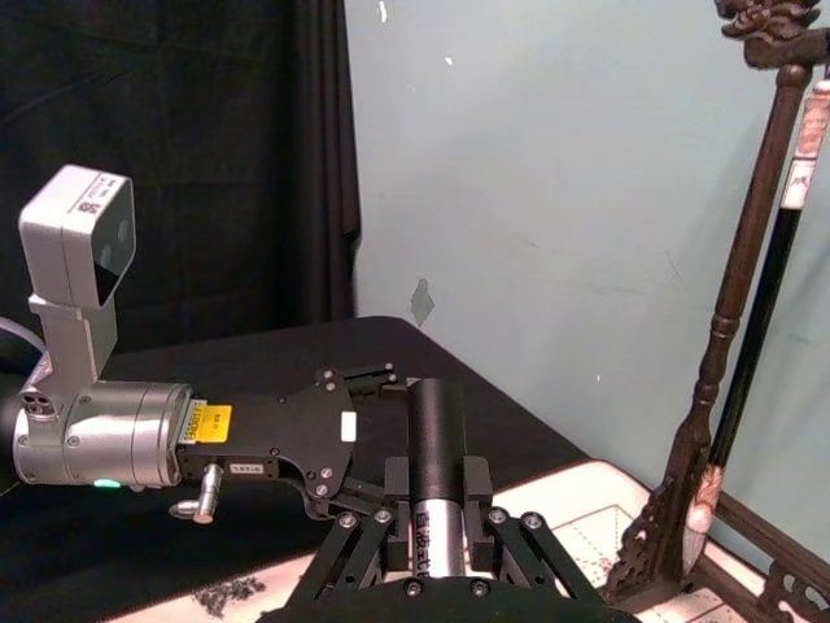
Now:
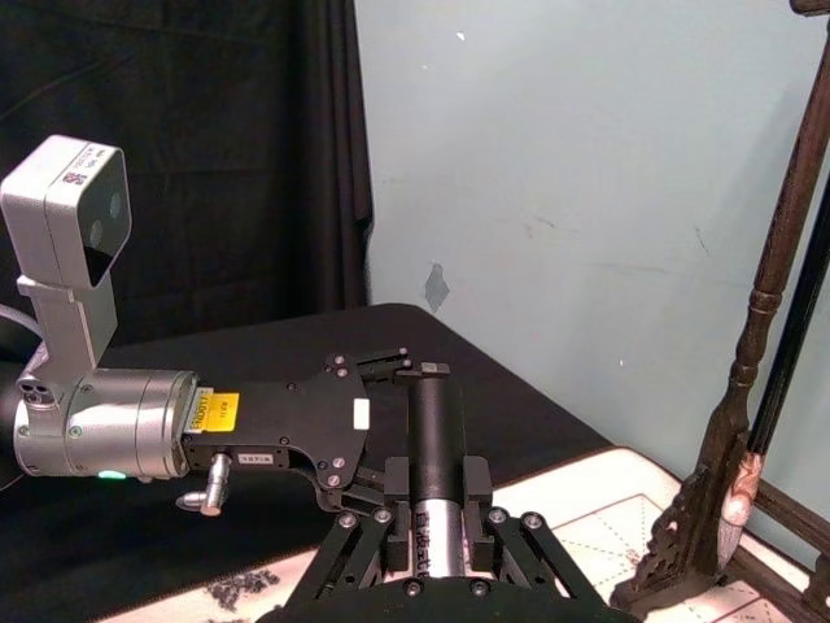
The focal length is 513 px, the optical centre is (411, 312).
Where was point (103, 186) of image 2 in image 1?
[113, 214]
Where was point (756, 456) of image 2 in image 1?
[717, 468]
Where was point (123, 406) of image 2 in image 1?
[120, 418]
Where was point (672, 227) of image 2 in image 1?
[646, 251]
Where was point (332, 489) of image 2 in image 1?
[320, 499]
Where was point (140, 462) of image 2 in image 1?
[135, 471]
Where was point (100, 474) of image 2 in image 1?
[96, 483]
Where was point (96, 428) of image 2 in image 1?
[94, 439]
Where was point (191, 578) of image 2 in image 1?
[181, 584]
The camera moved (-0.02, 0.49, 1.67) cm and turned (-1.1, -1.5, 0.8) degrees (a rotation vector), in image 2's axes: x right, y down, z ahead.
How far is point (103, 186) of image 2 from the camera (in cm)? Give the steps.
Same point in image 1: (113, 214)
Lens distortion: small
Corrected for the turn = (113, 214) rotated by (1.1, 1.5, -0.8) degrees = (128, 209)
Shift in x = 128 - 103 = 25 px
Pixels from centre = 128 - 411 = -283 px
Depth = (focal length × move right - pixels from centre × move ahead) / shift = (513 × (-0.02) - (-283) × 1.67) / 25 = (-10.26 - (-472.61)) / 25 = 462.35 / 25 = 18.5 cm
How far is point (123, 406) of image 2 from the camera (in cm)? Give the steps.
Same point in image 1: (120, 418)
Lens distortion: small
Corrected for the turn = (120, 418) rotated by (1.1, 1.5, -0.8) degrees = (140, 410)
Shift in x = 140 - 123 = 17 px
Pixels from centre = 140 - 411 = -271 px
Depth = (focal length × move right - pixels from centre × move ahead) / shift = (513 × (-0.02) - (-271) × 1.67) / 17 = (-10.26 - (-452.57)) / 17 = 442.31 / 17 = 26.0 cm
